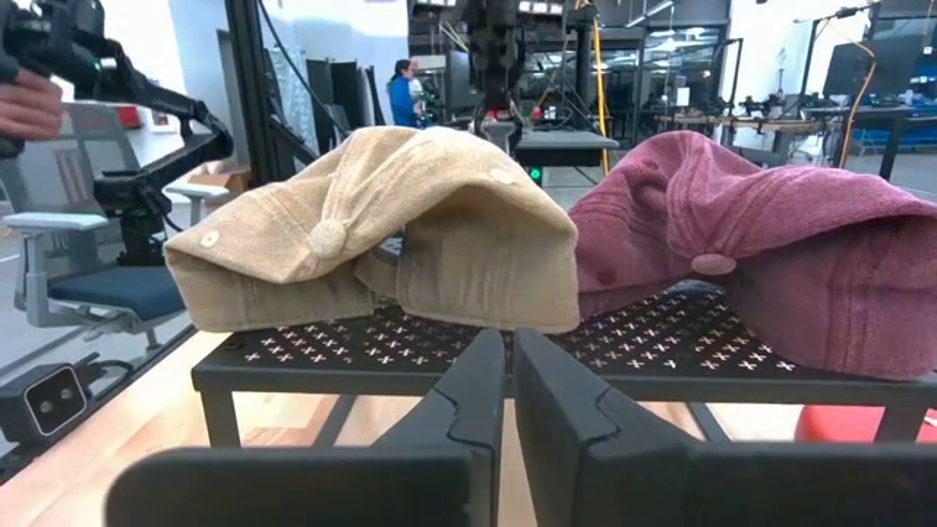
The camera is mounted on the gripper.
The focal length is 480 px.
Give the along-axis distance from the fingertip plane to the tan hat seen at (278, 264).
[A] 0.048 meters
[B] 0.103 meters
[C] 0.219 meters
B
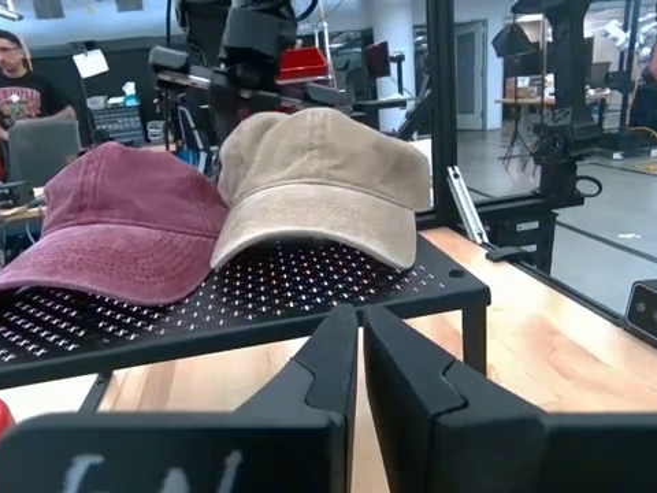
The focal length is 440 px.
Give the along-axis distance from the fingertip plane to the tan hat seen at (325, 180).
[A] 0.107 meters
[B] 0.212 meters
B
